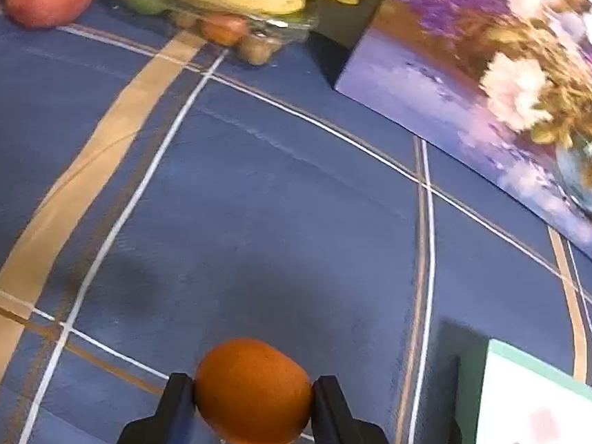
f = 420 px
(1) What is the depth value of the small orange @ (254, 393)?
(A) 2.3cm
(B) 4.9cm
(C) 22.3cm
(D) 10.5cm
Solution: (D)
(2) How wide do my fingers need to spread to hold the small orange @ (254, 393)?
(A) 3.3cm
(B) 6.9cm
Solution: (A)
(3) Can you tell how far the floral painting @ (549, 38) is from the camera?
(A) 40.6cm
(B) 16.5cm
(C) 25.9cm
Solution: (C)
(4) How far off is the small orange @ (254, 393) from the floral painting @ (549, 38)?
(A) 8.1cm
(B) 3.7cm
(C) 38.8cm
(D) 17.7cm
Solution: (C)
